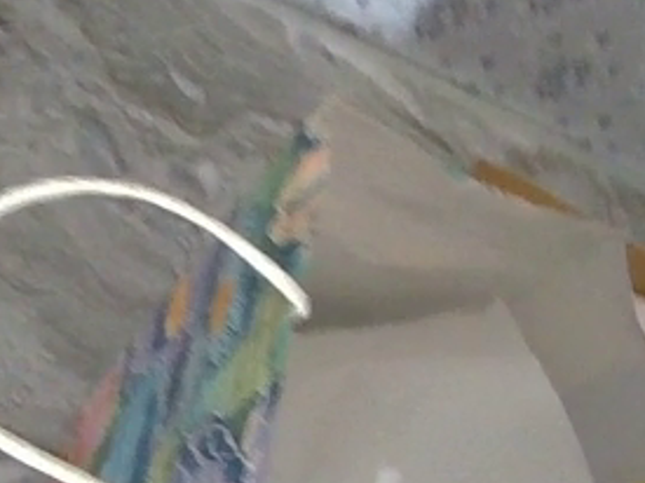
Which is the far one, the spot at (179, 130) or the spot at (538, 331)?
spot at (179, 130)
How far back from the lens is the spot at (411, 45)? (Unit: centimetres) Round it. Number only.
75
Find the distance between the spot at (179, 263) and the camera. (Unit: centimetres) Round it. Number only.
54
